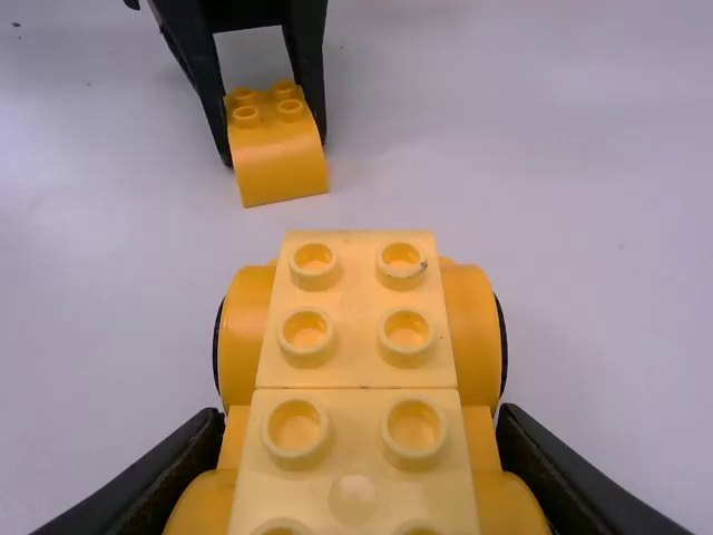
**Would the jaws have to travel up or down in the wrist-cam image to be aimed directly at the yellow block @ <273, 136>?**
up

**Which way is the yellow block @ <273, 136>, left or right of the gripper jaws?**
left

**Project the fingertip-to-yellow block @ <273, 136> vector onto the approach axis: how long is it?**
roughly 3.5 inches

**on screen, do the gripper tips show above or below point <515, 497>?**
above

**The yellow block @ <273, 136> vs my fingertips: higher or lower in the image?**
higher

